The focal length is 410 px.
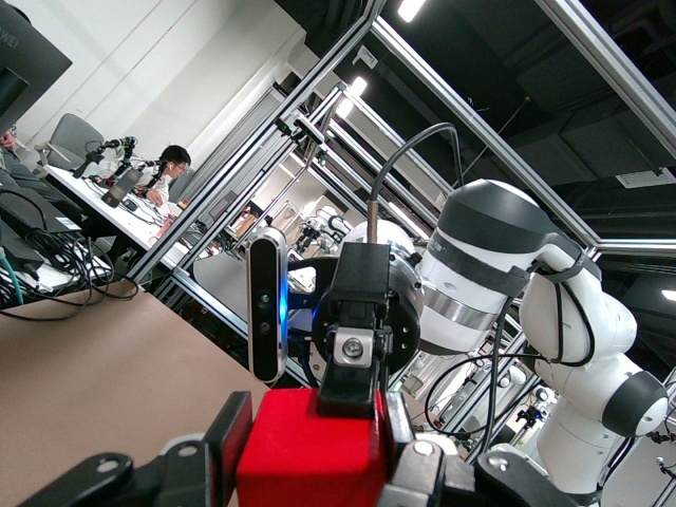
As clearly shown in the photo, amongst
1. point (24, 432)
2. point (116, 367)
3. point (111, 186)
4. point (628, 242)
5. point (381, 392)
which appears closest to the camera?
point (381, 392)

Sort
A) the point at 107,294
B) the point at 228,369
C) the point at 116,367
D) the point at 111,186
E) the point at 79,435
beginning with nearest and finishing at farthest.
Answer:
the point at 79,435 < the point at 116,367 < the point at 107,294 < the point at 228,369 < the point at 111,186

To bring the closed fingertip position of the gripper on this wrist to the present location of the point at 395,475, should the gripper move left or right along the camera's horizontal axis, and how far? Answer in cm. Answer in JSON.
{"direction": "right", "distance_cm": 2.4}

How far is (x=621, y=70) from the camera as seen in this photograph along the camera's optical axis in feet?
2.651

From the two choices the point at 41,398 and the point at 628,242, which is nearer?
the point at 41,398

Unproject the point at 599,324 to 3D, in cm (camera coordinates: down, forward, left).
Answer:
(8.6, 52.1, -33.1)

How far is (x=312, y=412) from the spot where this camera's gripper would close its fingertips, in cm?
1.2

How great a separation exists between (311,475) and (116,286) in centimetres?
118.1

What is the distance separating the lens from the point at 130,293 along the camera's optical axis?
3.860 ft

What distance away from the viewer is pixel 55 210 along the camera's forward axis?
43.13 inches

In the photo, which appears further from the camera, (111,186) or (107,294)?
(111,186)

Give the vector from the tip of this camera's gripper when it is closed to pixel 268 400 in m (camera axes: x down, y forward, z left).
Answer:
(-0.005, -0.002, 0.019)

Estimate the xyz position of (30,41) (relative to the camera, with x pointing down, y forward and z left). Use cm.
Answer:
(-42.8, 80.6, 61.6)

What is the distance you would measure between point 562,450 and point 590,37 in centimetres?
75.8

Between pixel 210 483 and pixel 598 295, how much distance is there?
0.557 m

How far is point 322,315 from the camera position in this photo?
247 mm

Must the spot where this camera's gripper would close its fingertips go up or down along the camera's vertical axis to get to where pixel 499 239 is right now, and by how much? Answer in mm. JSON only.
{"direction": "up", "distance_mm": 79}

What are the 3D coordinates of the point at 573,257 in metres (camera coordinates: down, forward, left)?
(-0.001, 0.469, -0.267)

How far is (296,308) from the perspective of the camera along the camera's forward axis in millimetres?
293

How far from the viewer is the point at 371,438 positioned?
0.138 meters

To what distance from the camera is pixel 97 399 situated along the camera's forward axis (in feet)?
2.289

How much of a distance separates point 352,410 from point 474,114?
1.285 metres

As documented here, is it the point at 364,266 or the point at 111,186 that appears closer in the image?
the point at 364,266

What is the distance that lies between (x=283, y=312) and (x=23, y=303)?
0.776 metres

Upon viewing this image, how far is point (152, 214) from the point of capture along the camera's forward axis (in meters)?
2.271

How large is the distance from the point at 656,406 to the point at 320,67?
3.721ft

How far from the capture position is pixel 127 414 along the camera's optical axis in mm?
723
